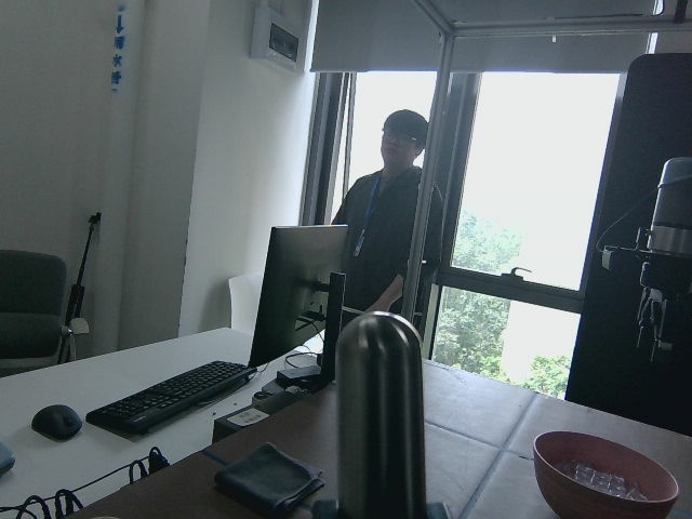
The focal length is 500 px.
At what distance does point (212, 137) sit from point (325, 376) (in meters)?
1.45

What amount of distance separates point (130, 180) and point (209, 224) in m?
0.43

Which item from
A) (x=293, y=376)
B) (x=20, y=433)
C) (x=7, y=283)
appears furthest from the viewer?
(x=7, y=283)

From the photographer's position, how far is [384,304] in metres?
2.03

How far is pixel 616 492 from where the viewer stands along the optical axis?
73.9 cm

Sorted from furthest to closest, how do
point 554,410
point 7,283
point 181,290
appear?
point 181,290 > point 7,283 > point 554,410

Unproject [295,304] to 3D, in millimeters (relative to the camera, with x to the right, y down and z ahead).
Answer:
(-126, 104, 1246)

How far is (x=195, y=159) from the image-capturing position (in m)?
2.25

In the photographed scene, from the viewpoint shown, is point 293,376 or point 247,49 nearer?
point 293,376

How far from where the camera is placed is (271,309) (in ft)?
3.67

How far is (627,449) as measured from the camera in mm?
806

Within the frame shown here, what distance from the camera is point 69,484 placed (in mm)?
828

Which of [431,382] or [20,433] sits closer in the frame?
[20,433]

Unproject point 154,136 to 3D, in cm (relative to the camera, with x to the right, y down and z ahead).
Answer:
(-89.3, -58.3, 233.4)

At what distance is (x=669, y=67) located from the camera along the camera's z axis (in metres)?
2.01

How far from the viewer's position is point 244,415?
1010mm

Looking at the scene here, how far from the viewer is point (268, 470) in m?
0.75

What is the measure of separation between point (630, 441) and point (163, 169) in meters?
2.08

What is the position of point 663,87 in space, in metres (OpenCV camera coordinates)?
(1.278, -0.708, 2.019)

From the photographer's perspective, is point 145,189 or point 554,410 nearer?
point 554,410

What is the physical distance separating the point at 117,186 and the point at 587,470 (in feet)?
7.33

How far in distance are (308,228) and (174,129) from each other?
1.35m

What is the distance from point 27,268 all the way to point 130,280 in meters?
0.52
